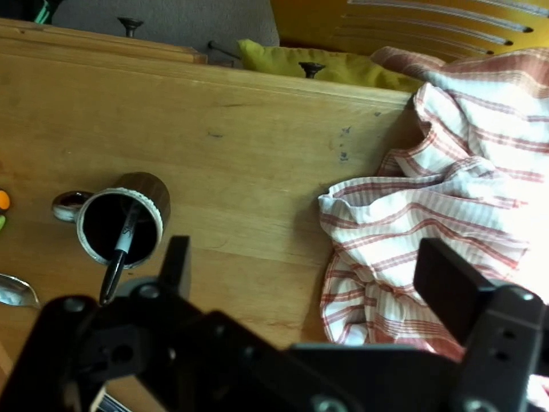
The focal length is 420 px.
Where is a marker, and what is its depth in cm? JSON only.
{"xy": [120, 252], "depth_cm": 37.1}
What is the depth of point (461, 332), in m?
0.13
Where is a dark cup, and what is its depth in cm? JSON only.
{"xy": [155, 195], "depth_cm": 38.2}
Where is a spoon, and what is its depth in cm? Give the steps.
Position in the image: (8, 289)
Endpoints: (6, 304), (14, 276)
Span in the image = sqrt((14 - 6)^2 + (304 - 276)^2) = 29 px
True span: about 3.5 cm
Distance from the camera = focal length * true span / span in the image = 420 * 3.5 / 29 = 50.7 cm
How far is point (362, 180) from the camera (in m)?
0.41
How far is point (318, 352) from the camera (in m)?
0.10
